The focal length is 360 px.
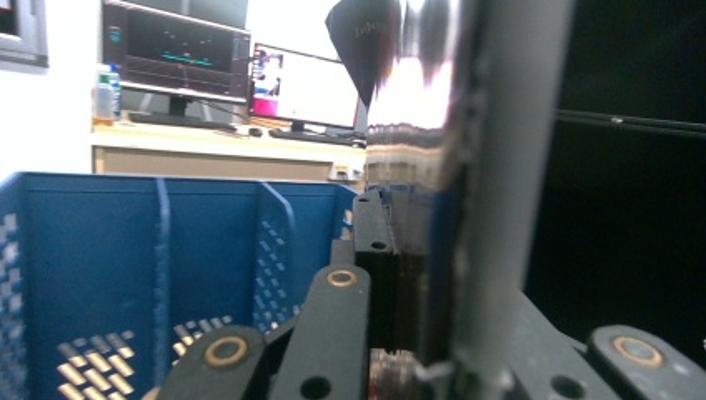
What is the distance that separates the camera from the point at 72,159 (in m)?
1.194

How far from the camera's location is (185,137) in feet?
4.570

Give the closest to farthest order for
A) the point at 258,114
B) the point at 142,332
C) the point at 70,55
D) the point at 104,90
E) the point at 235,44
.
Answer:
the point at 142,332, the point at 70,55, the point at 104,90, the point at 235,44, the point at 258,114

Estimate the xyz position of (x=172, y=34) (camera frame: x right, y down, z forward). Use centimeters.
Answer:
(-79.6, -72.7, 157.7)

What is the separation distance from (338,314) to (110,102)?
148.6 cm

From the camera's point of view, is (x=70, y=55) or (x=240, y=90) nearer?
(x=70, y=55)

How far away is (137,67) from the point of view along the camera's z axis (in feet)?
5.120

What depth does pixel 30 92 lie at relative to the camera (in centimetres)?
109.2

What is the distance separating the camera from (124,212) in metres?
0.275

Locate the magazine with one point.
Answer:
(433,207)

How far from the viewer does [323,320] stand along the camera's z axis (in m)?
0.062

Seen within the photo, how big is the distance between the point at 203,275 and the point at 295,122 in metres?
1.689

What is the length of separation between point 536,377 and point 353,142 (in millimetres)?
1893

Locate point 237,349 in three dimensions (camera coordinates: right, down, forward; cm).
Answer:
(-1.9, 2.4, 5.8)

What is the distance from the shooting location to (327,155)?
1.656 m

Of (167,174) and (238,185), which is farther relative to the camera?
(167,174)

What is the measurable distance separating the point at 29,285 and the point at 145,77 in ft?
5.281

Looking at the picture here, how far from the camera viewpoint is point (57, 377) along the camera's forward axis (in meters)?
0.285
